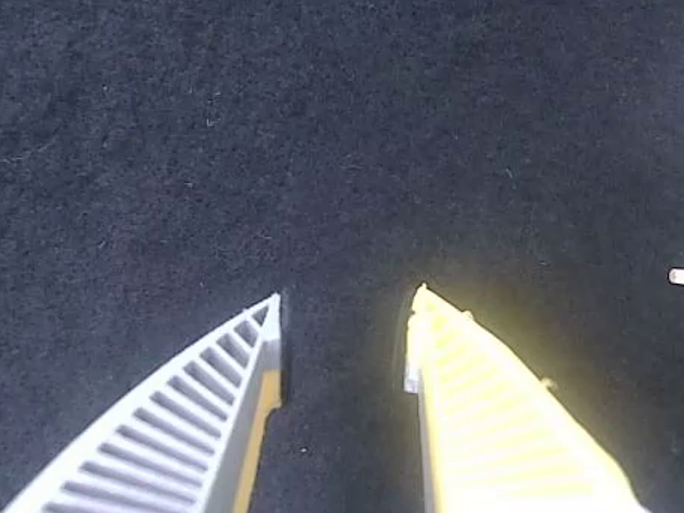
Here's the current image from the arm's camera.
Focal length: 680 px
How far is the point at (134, 23) from where the picture was taken? No need to be exact. Reply in plain English. -> It's roughly 19 centimetres from the lens.
For this image, determine the depth of the point at (89, 350). No need to be exact. Reply in plain English. -> Roughly 17 centimetres from the viewpoint.
From where this photo was taken, how far away is the point at (62, 290)? No need to be exact. Reply in plain English. -> Around 17 centimetres.
distance from camera to the point at (621, 30)? No need to be exact. Reply in plain English. -> The point at (621, 30) sits about 19 centimetres away.
what depth is the point at (84, 216) at
No need to be exact. Reply in plain English. -> I'd estimate 17 centimetres.
Could you check if the point at (515, 210) is closer to the camera than 44 centimetres? -> Yes.
